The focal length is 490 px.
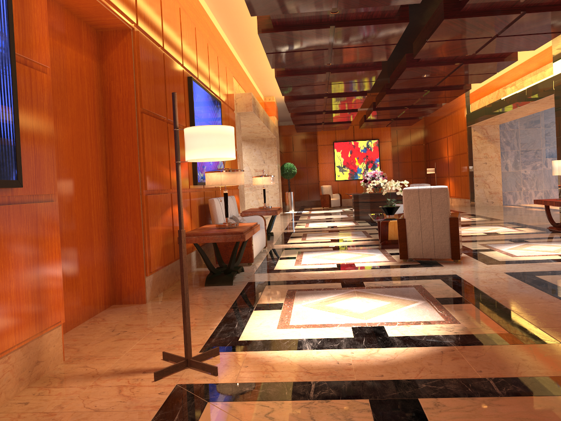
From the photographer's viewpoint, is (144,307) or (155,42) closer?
(144,307)

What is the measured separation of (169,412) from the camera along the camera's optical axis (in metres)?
2.35

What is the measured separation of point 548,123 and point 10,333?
1782 cm

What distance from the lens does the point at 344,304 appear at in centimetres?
425

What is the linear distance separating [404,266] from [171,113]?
132 inches

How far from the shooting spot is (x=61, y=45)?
13.0 feet

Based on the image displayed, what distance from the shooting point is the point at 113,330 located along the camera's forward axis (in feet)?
12.5

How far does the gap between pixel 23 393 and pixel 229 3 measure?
701cm

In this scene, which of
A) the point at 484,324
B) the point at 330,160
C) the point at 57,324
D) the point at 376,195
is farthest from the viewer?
the point at 330,160

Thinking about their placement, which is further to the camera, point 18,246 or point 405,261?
point 405,261

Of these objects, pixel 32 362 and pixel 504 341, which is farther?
pixel 504 341

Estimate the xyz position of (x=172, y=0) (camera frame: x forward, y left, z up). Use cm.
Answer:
(596, 132, 234)

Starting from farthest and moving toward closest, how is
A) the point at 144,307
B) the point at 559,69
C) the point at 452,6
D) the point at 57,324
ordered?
the point at 559,69
the point at 452,6
the point at 144,307
the point at 57,324

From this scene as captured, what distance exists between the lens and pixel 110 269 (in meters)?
4.67

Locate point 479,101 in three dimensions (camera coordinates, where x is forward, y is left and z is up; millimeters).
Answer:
(15537, -6356, 2876)

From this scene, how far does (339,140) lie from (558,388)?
19329mm

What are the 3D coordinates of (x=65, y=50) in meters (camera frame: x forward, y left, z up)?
(4.03, 1.78, 1.17)

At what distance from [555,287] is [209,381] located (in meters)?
3.43

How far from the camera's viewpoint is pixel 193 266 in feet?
21.3

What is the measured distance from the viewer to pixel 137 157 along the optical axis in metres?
4.66

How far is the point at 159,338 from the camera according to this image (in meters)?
3.54

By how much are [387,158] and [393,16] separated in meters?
14.8

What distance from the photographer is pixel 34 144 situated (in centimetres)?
287
